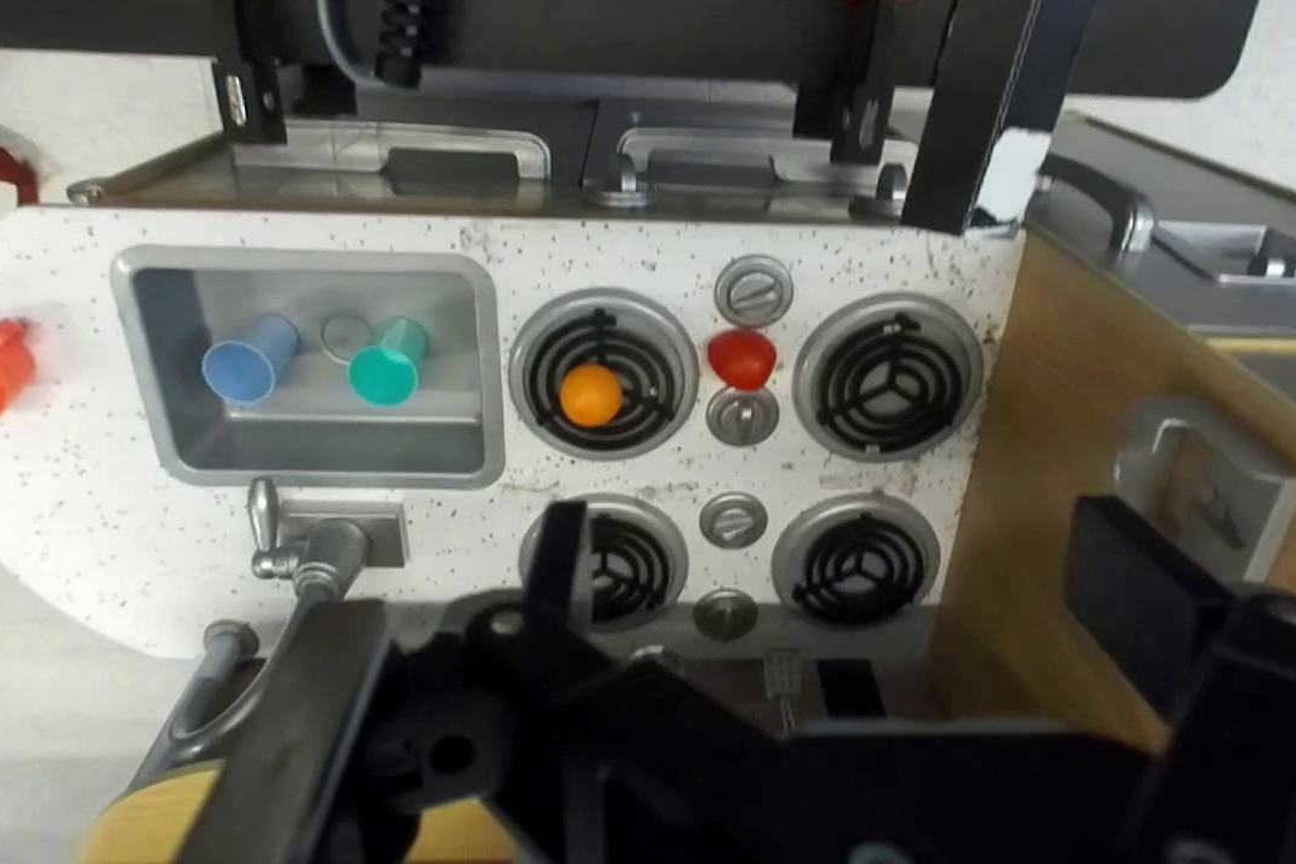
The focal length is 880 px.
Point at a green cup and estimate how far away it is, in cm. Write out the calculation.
Pixel: (388, 364)
Edges: (370, 345), (418, 383)
Span in the image = √((418 - 370)² + (383 - 345)²) = 61 px
Physical span ≈ 4.2 cm
Depth = focal length × physical span / span in the image = 880 × 4.2 / 61 = 60.6 cm
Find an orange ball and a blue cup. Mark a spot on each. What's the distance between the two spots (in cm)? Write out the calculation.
Orange ball: at (591, 385), depth ≈ 59.8 cm
Blue cup: at (249, 358), depth ≈ 62.5 cm
Gap in the image plane ≈ 24.6 cm
Depth gap = 62.5 - 59.8 = 2.7 cm
Distance = √(gap in the image plane² + depth gap²) = √(24.6² + 2.7²) = 24.7 cm
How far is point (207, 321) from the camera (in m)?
0.67
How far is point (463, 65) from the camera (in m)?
0.41
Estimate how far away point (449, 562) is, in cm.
71.3
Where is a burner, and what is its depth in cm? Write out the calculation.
Pixel: (889, 367)
Edges: (796, 377), (979, 377)
Span in the image = 979 - 796 = 183 px
Physical span ≈ 12.9 cm
Depth = focal length × physical span / span in the image = 880 × 12.9 / 183 = 62.0 cm
